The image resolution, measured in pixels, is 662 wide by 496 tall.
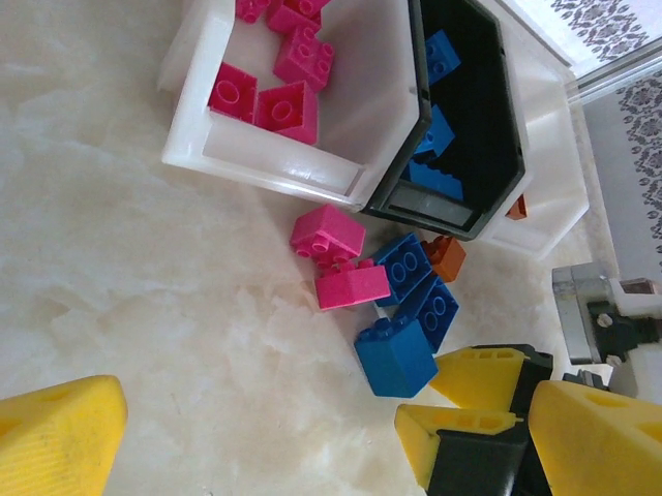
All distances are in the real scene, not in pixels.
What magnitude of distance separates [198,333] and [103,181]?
0.280 ft

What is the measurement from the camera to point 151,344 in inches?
7.40

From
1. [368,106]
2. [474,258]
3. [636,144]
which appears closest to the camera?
[368,106]

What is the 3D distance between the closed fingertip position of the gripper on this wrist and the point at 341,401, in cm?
16.4

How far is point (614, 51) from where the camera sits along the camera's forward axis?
697 millimetres

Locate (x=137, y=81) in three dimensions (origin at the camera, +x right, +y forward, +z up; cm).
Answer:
(-9.8, 21.2, 8.9)

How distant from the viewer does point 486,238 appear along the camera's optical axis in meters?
0.329

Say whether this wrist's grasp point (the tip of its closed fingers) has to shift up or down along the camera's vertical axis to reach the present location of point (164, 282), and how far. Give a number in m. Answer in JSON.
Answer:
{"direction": "up", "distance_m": 0.019}

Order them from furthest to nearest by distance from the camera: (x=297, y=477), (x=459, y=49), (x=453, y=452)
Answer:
1. (x=459, y=49)
2. (x=297, y=477)
3. (x=453, y=452)

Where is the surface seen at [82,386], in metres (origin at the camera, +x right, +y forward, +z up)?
(-0.050, 0.084, -0.028)

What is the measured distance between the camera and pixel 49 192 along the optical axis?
0.575 feet

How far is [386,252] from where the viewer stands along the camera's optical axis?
273 millimetres

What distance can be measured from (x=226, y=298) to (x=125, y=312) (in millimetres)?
50

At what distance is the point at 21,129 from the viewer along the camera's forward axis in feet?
0.571

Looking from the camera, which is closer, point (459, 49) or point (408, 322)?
point (408, 322)

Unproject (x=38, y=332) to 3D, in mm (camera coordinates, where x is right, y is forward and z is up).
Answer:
(-115, 162, -33)

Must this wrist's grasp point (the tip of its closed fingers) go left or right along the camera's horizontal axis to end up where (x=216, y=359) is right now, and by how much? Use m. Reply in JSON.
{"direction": "left", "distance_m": 0.055}

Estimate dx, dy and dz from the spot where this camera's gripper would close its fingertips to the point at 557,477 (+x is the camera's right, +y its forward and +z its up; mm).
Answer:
(48, -9, -14)

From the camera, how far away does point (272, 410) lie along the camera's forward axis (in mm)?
218

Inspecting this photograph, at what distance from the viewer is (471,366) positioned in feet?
0.852

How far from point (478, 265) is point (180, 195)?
10.91 inches

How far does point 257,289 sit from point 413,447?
4.59 inches

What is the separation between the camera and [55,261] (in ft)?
0.562

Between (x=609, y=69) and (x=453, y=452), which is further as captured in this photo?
(x=609, y=69)

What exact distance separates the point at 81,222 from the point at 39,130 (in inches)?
1.74

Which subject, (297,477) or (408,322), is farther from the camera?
(408,322)

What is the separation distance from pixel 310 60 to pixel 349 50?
2.8 cm
